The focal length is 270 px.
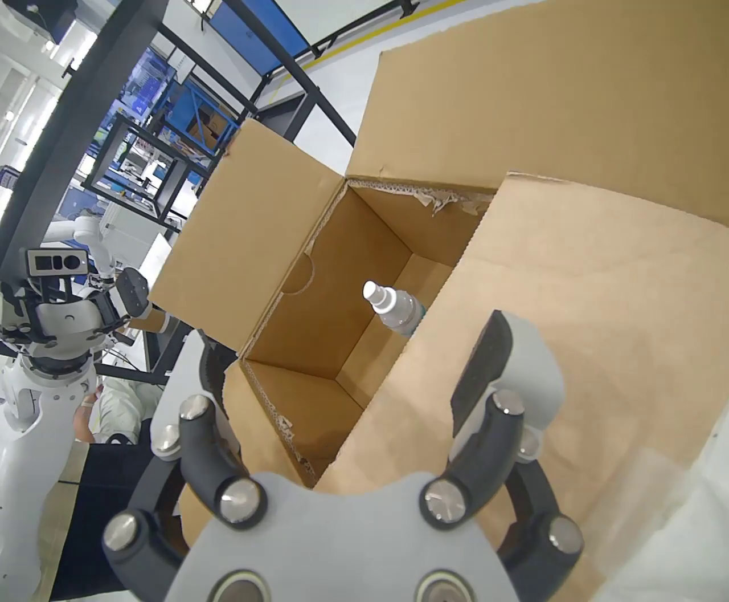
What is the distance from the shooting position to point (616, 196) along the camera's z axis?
0.118m

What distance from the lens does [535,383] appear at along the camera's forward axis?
7.7 cm

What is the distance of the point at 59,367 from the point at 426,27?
2578mm

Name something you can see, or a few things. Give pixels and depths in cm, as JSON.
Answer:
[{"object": "white spray bottle", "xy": [392, 308], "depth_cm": 23.8}]

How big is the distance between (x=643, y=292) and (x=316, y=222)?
24.1cm

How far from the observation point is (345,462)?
0.536 feet

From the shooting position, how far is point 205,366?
9.2 cm

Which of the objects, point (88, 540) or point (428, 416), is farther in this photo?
point (88, 540)

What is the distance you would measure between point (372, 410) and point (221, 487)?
112 mm

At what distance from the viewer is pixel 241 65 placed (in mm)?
2892

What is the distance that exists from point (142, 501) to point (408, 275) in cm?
33.9

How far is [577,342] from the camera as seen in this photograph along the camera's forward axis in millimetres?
115

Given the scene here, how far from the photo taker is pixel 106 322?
0.304 m

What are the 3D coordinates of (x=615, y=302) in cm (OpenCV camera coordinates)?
(11.2, -0.3, 11.1)

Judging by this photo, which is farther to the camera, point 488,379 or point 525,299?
point 525,299

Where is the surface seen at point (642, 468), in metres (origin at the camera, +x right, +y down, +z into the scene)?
(0.110, 0.060, 0.094)

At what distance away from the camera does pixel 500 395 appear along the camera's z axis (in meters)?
0.075

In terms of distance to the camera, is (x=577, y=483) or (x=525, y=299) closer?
(x=577, y=483)
